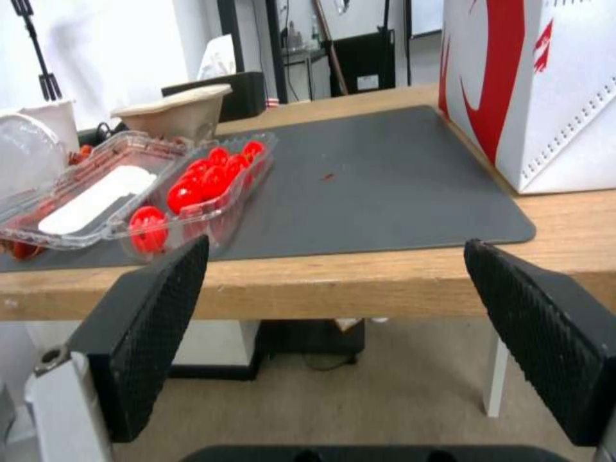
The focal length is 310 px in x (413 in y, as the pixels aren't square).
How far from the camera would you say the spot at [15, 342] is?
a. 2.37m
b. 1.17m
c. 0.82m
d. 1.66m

b

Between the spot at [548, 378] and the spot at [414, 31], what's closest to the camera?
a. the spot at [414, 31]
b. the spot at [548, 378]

b

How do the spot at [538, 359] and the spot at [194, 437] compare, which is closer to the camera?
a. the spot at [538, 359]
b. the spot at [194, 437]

a

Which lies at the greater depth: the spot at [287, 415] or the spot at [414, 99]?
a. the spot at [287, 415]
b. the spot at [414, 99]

a

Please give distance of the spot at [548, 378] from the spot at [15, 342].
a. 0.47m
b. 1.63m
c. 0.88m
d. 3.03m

b

